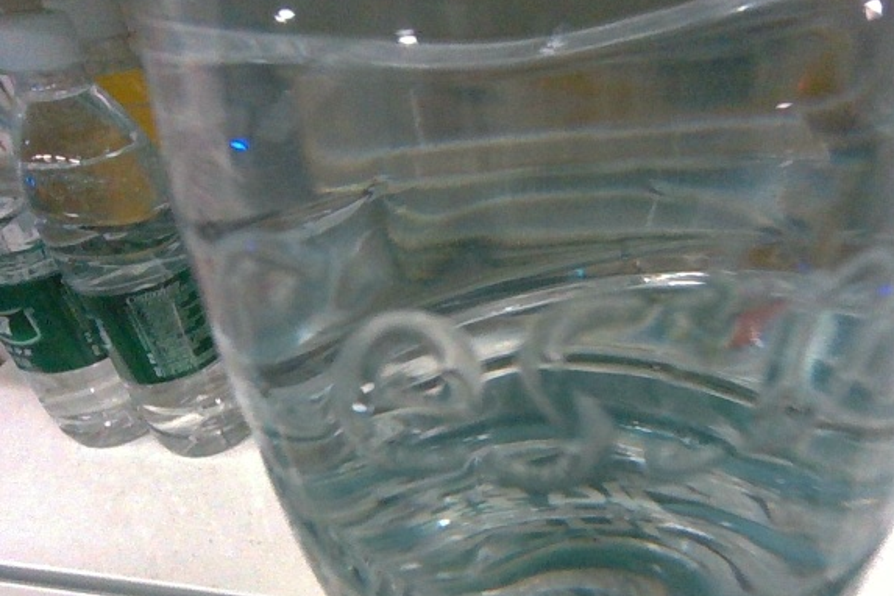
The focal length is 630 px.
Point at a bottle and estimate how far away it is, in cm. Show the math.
Position in the image: (91, 175)
Edges: (52, 253), (170, 214)
Size in the image = sqrt((170 - 52)^2 + (253 - 214)^2) = 124 px
Actual size: about 5.5 cm
Distance = focal length * actual size / size in the image = 630 * 5.5 / 124 = 27.9 cm
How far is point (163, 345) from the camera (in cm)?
30.9
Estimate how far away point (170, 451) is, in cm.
37.0
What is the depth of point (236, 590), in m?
0.294
